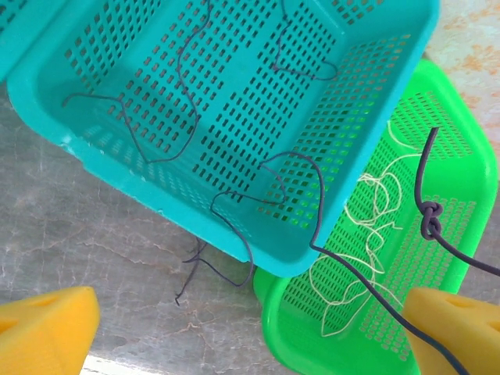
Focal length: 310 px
### What is the distance that the fingertips are from the teal basket seen at [113, 48]?
A: 24.8 centimetres
B: 50.3 centimetres
A: 24.8 centimetres

